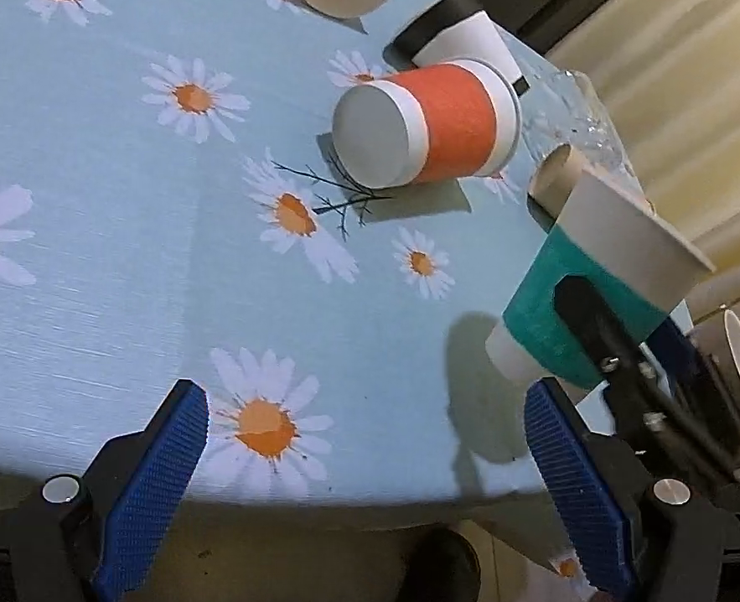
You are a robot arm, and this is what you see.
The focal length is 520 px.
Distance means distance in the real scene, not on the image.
dist the point at x=222, y=545 to the point at x=723, y=332: 56 centimetres
the orange-banded paper cup camera range: 24 centimetres
